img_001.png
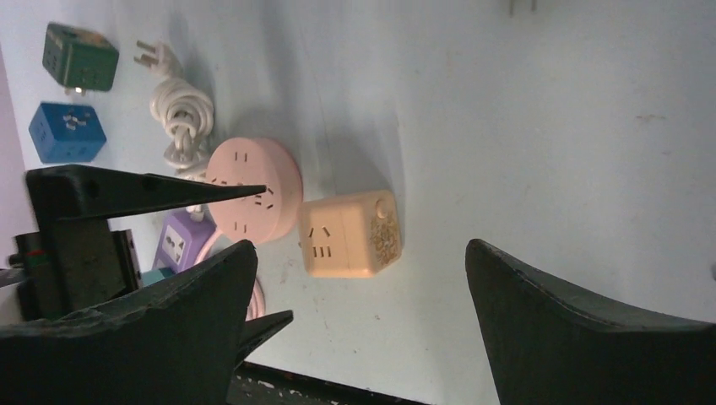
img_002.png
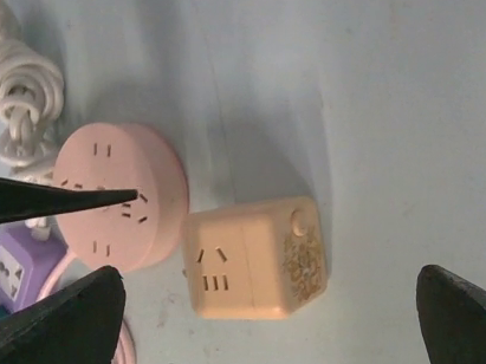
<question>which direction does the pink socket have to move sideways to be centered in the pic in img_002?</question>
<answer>Right.</answer>
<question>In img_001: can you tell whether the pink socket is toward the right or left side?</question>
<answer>Left.</answer>
